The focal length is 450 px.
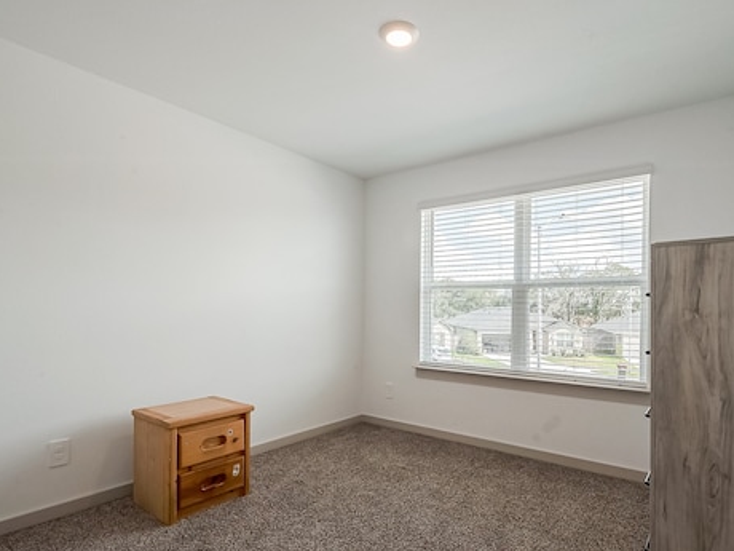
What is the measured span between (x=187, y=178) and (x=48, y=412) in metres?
1.65

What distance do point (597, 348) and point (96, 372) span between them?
328 centimetres

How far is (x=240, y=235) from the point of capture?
3.59m

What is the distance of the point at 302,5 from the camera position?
6.72 ft

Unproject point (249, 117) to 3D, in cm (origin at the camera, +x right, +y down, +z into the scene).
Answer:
(-83, -114, 333)

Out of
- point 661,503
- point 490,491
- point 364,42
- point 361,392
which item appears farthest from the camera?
point 361,392

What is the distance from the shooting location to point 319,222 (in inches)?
168

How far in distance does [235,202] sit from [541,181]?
239 cm

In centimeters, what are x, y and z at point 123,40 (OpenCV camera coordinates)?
(-123, -120, 241)

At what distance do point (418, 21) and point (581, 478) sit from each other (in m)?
2.99

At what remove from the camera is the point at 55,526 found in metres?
2.50

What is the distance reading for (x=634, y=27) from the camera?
6.80 feet

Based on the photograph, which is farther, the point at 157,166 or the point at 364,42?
the point at 157,166

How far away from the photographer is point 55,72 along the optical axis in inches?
104

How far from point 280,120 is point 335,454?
2.57m

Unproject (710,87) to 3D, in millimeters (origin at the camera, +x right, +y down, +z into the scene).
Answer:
(2073, -1134, 2586)

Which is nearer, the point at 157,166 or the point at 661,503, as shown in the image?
the point at 661,503

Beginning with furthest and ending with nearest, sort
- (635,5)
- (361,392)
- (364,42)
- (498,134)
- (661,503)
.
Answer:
(361,392) > (498,134) > (364,42) > (635,5) > (661,503)

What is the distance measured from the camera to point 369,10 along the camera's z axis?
2.06 m

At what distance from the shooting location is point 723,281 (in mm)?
1464

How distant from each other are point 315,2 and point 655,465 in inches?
91.5

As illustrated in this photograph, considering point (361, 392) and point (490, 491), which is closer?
point (490, 491)

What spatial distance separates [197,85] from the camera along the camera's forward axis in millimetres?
2874
